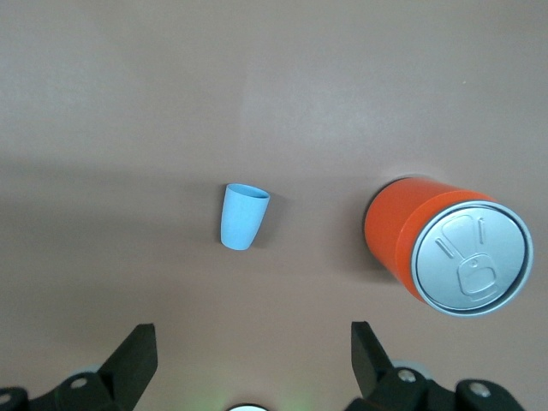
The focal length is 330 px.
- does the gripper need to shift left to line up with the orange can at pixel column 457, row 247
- nope
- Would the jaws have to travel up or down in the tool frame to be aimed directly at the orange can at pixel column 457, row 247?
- down
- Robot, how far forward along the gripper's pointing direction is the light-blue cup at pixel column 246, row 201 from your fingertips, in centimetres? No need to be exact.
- around 40 cm
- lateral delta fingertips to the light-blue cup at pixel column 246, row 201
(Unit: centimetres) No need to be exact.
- left by 4 cm
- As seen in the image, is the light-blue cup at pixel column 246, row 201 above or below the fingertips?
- above
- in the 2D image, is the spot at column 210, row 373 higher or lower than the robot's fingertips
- lower
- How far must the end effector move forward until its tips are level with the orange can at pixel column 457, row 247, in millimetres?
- around 278 mm
